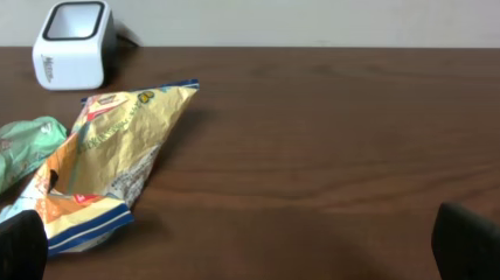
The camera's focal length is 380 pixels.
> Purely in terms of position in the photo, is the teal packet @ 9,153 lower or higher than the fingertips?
In the photo, the teal packet @ 9,153 appears higher than the fingertips.
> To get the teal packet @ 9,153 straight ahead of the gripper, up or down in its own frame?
You'd move down.
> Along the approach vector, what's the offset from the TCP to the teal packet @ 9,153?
It's 8.5 in.
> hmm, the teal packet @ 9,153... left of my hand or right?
Left, judging by the image.
